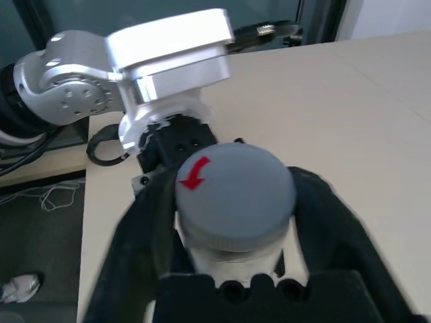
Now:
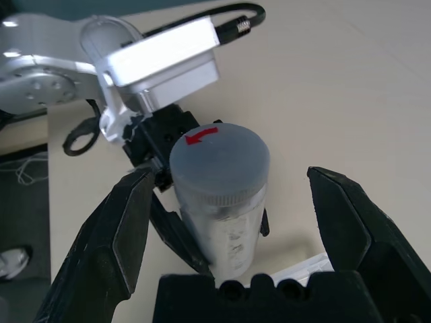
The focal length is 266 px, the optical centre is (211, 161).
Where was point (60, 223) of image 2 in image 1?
[84, 243]
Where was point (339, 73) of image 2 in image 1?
[358, 119]
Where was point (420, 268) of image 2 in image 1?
on the gripper
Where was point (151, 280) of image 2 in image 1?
hidden
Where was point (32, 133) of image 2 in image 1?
[61, 162]
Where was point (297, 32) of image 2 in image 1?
[318, 81]
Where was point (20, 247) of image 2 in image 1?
[33, 274]
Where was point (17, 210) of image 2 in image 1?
[36, 235]
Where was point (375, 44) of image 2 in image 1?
[393, 94]
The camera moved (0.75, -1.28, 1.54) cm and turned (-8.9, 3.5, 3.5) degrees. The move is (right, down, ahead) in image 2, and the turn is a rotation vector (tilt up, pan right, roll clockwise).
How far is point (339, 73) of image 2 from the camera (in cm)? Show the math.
In image 1: (358, 119)
Lens distortion: small
With the camera's turn undone = (358, 119) rotated by (8.9, -3.5, -3.5) degrees = (339, 69)
Parallax in y = 69 - 73 = -4 px, too small to triangulate
Estimated depth ~ 47.3 cm
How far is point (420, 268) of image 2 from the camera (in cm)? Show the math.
In image 1: it moves with the camera, so can't triangulate
Estimated depth ~ 6.7 cm
